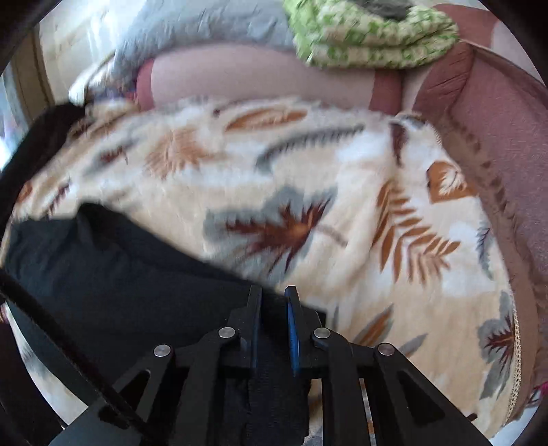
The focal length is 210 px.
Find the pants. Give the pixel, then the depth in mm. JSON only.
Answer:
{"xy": [102, 274], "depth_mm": 172}

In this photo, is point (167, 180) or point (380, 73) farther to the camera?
point (380, 73)

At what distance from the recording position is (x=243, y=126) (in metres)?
0.35

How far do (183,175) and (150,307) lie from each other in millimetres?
193

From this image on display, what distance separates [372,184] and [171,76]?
58.9 centimetres

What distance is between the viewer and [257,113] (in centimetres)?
38.9

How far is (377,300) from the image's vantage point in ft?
0.57

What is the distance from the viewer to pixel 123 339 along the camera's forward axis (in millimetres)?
138

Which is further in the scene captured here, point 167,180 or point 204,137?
point 204,137

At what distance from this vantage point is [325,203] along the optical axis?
234 millimetres

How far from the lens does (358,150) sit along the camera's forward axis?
279 millimetres

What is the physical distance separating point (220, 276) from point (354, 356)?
0.469 ft

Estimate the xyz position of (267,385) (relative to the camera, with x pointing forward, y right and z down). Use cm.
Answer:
(12.8, -0.3, 11.1)

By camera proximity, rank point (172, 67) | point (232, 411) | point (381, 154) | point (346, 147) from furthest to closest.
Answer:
point (172, 67) → point (346, 147) → point (381, 154) → point (232, 411)

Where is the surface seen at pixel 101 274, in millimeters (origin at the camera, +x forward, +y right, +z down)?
(172, -184, 41)

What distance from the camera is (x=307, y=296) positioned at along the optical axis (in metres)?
0.17

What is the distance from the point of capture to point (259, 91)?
448 millimetres

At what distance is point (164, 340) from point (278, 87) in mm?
556
